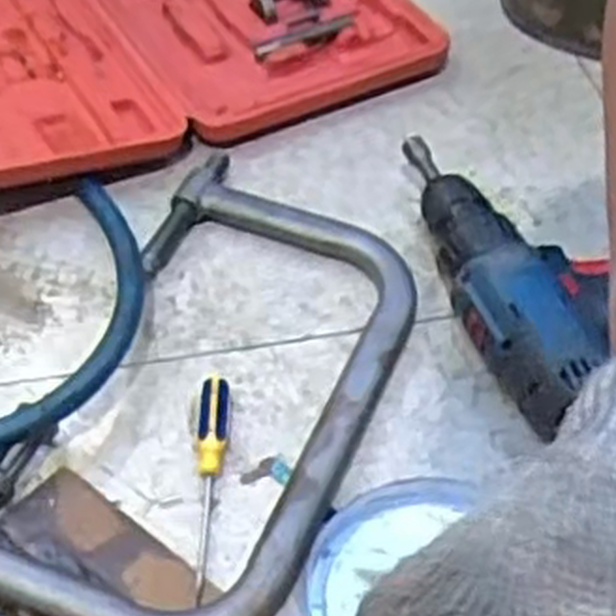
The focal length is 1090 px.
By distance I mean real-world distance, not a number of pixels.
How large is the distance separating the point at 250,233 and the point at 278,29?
197mm

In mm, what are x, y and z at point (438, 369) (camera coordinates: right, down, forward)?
(72, 34, 607)

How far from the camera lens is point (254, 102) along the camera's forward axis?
2.391 ft

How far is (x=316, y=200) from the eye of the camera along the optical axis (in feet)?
2.25

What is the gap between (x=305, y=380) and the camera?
593mm

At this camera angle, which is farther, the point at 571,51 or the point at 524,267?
the point at 571,51

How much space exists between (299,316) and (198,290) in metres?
0.06

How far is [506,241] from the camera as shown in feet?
1.99

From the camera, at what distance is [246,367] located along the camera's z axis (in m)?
0.60

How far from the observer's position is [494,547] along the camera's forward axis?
0.18 meters

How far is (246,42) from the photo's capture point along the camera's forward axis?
78.1 centimetres

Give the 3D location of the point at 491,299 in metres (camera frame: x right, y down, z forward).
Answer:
(0.096, -0.004, 0.579)

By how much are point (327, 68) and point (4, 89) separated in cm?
21.8

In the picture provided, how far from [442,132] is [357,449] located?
0.27 metres

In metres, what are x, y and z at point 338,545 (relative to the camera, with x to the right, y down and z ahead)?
(0.015, 0.114, 0.517)

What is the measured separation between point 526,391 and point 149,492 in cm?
19.6

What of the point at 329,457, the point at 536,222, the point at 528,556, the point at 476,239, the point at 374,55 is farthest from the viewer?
the point at 374,55

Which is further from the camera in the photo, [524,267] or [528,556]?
[524,267]

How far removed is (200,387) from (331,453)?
0.291ft

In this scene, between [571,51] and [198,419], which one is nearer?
[198,419]

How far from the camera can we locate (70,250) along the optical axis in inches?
25.59

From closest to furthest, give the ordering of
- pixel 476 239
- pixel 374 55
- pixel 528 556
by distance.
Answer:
pixel 528 556, pixel 476 239, pixel 374 55

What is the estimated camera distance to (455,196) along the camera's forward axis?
63.2 centimetres
